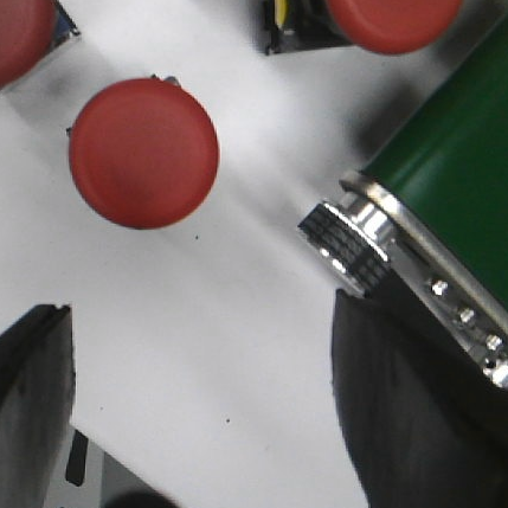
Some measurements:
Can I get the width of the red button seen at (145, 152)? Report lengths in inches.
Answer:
About 1.5 in
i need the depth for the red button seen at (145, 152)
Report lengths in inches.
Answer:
About 5.9 in
